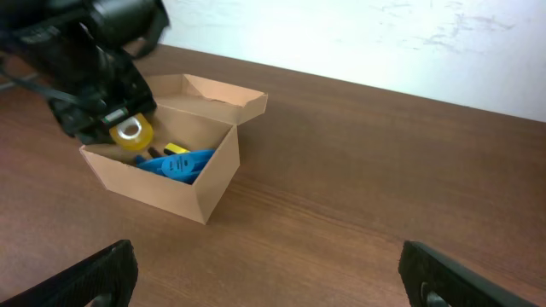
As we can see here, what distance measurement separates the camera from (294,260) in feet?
1.310

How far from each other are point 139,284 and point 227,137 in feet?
0.782

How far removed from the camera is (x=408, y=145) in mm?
565

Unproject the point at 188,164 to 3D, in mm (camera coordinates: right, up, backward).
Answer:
(-137, -20, -463)

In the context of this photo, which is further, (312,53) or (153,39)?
(312,53)

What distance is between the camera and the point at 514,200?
47.7cm

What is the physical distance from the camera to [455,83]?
2.084 ft

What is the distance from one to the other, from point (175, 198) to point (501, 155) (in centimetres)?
62.4

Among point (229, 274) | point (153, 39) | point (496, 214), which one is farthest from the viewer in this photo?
point (496, 214)

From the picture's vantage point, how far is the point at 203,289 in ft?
1.213

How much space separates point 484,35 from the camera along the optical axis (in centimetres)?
55.2

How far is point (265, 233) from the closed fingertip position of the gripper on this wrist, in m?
0.345

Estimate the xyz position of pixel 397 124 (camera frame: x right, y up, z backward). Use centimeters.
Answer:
(28.0, 6.1, -60.6)

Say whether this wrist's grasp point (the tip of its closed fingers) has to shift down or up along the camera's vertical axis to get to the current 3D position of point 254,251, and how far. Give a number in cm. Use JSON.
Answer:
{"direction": "down", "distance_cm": 11.1}

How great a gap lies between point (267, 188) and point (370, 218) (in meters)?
0.177

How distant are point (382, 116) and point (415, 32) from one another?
189mm

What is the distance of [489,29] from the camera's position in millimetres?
542

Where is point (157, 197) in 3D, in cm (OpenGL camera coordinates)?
(-17.5, -6.9, -42.6)

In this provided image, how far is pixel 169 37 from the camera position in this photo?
81.9 cm

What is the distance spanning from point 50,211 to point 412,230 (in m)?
0.582

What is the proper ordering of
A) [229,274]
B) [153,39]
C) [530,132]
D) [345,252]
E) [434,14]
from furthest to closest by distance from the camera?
1. [530,132]
2. [434,14]
3. [345,252]
4. [229,274]
5. [153,39]

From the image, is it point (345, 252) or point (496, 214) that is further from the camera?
point (496, 214)

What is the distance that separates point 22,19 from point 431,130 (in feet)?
2.182

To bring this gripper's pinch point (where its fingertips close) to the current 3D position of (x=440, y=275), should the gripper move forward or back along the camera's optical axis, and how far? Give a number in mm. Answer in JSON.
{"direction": "back", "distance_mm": 21}

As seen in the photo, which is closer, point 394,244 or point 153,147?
point 394,244

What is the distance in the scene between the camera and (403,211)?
458 mm

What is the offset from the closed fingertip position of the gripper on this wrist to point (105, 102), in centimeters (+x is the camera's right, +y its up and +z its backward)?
(-18.0, 8.9, -20.5)
